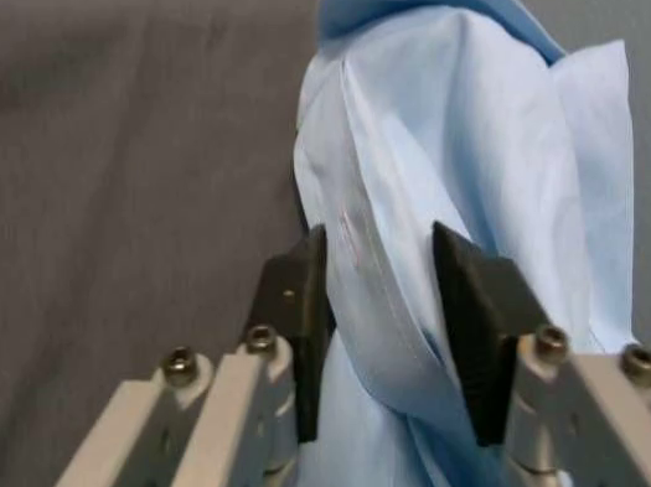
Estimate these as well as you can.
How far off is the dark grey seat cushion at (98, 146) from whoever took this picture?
The camera is 156 mm from the dark grey seat cushion at (98, 146).
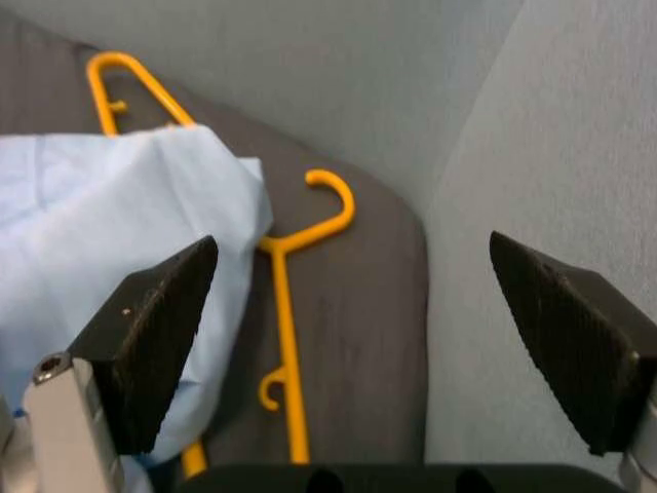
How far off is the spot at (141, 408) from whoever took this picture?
The camera is 75 mm from the spot at (141, 408).
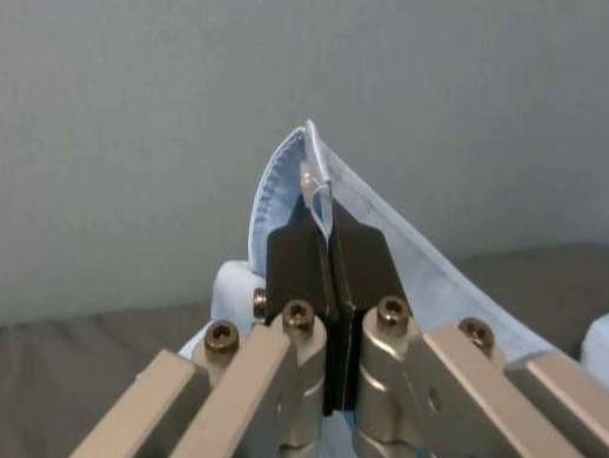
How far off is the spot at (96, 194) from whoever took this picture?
The camera is 425 mm from the spot at (96, 194).
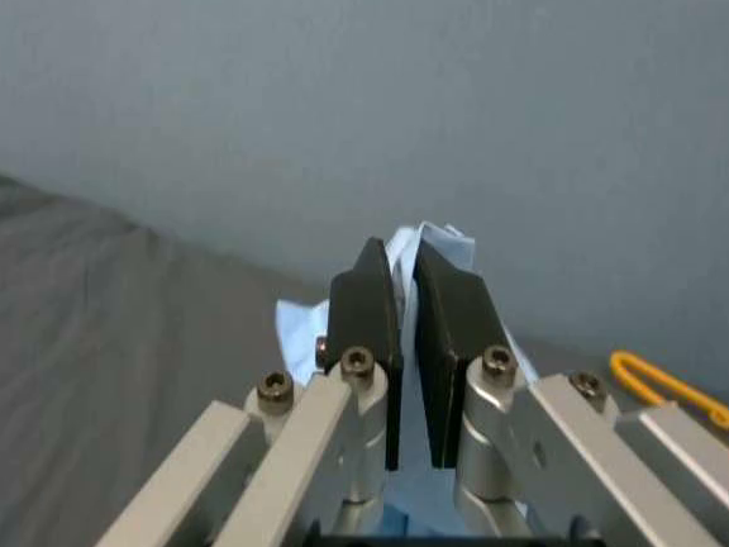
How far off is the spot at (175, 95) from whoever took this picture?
The camera is 476 mm from the spot at (175, 95).
